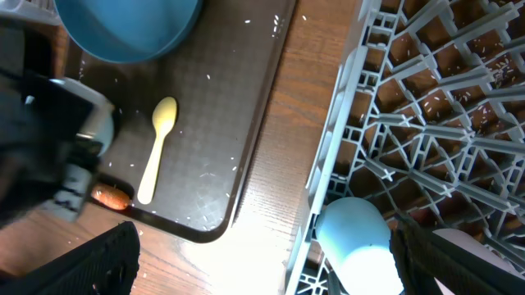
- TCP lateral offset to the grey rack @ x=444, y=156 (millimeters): right 206
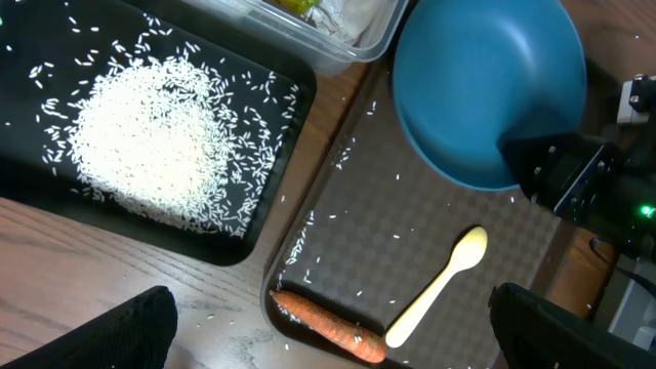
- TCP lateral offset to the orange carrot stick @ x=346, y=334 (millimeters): right 17
